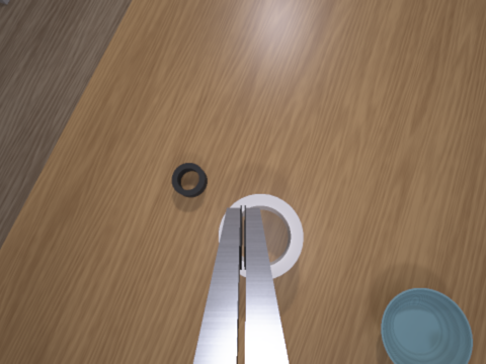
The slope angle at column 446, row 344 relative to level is 40 deg.
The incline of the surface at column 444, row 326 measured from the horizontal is 39 deg.
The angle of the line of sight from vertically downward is 13 deg.
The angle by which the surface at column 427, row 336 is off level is 0 deg.
